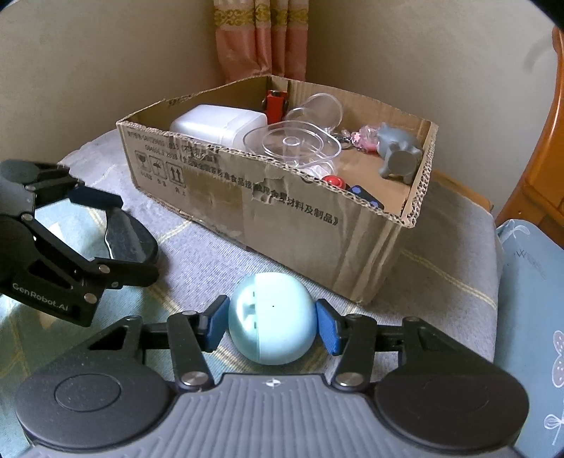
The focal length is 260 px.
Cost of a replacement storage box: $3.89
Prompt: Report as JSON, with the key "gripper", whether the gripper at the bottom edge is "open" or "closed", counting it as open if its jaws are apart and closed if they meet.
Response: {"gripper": "open"}

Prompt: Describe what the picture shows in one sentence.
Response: A pale blue rounded object sits between the black jaws of a gripper on a cloth-covered table, in front of an open cardboard box of assorted items, with another black robotic part at the left.

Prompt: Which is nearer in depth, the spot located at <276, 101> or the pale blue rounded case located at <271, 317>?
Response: the pale blue rounded case

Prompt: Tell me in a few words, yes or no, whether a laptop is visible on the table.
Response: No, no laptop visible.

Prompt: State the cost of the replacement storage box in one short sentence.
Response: The replacement storage box costs $3.89.

